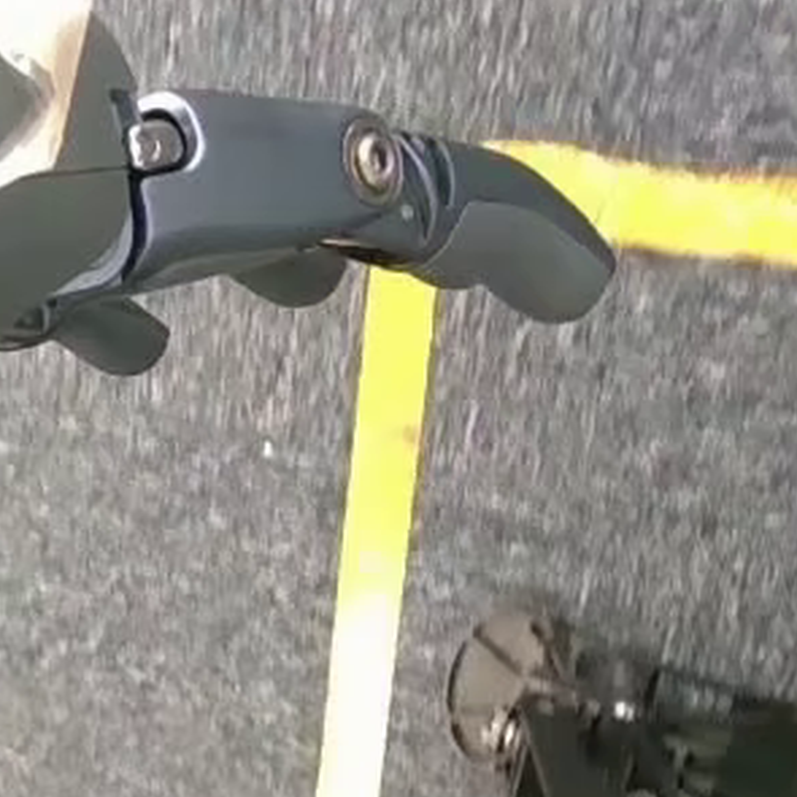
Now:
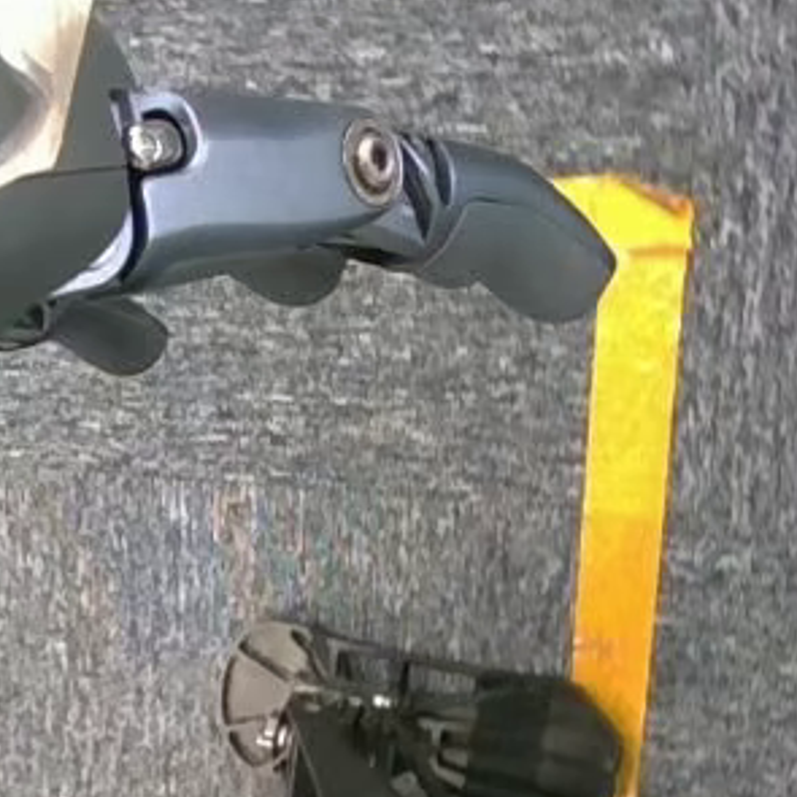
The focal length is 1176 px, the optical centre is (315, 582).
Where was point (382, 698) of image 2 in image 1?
[623, 706]
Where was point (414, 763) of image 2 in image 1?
[655, 784]
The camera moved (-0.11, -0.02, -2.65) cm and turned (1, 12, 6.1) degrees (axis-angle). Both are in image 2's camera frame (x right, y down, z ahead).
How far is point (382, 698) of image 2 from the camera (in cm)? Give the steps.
In image 1: (623, 706)
Lens distortion: small
Corrected for the turn = (623, 706) rotated by (-1, -12, -6.1) degrees = (383, 703)
Parallax in y = 703 - 698 = 5 px, too small to triangulate
Depth ≈ 44.9 cm
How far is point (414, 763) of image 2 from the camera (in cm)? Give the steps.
In image 1: (655, 784)
Lens distortion: small
Corrected for the turn = (655, 784) rotated by (-1, -12, -6.1) degrees = (420, 774)
Parallax in y = 774 - 763 = 11 px
Pixels from centre = 774 - 582 = 192 px
Depth = (focal length × move down - pixels from centre × move ahead) / parallax = (1176 × (-0.02) - 192 × (-2.65)) / 11 = (-23.52 - (-508.8)) / 11 = 485.28 / 11 = 44.1 cm
